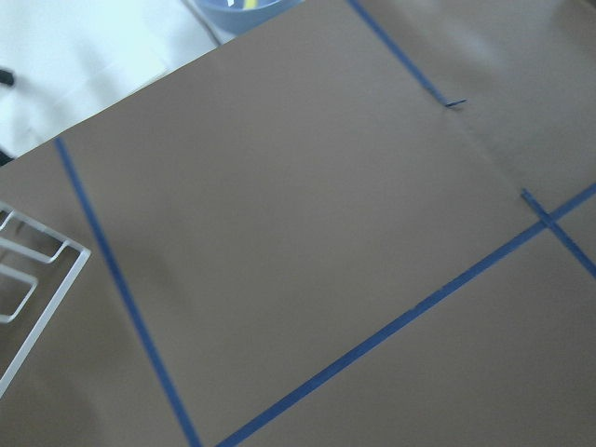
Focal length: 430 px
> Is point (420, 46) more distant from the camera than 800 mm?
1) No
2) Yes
1)
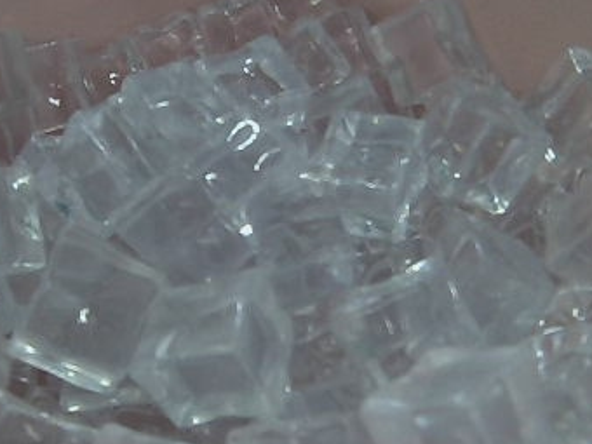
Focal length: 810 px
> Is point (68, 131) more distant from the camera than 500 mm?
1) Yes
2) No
2)
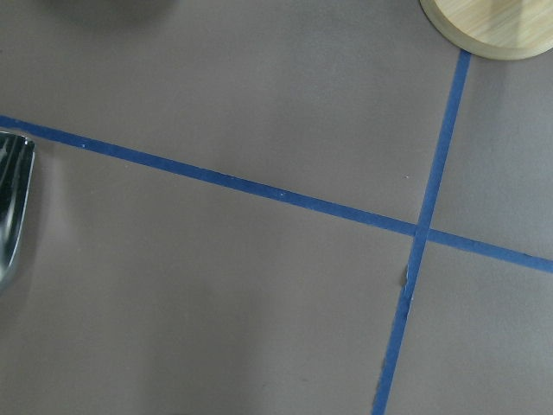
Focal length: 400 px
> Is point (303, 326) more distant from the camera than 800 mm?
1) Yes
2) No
2)
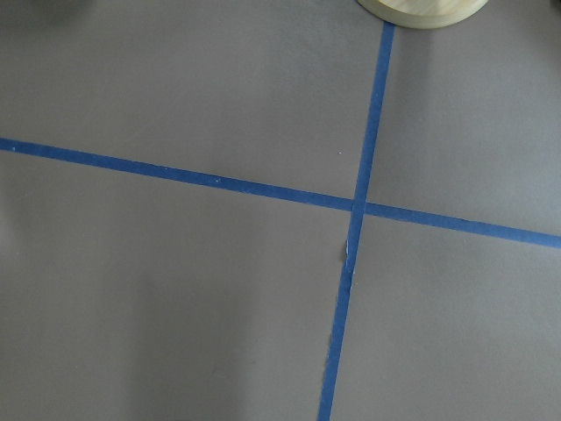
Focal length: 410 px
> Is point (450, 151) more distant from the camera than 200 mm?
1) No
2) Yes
2)
